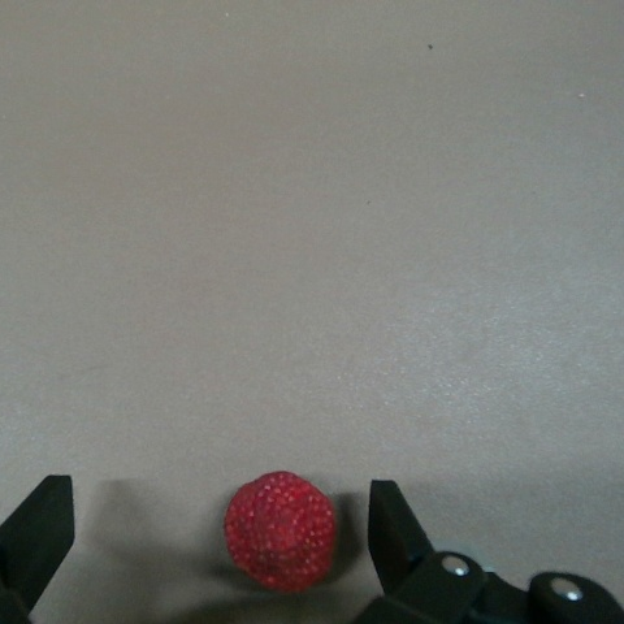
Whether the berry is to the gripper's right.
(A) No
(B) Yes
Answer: (B) Yes
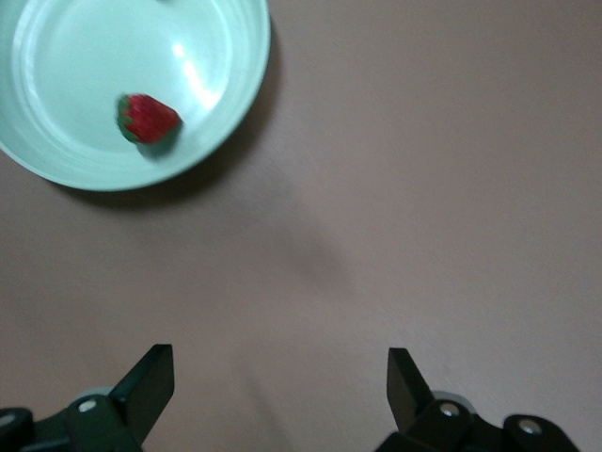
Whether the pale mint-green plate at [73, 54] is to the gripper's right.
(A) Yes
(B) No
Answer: (B) No
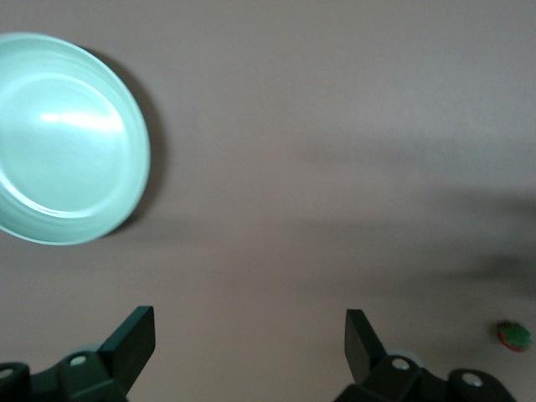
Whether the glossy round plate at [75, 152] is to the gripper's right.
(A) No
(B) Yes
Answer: (A) No
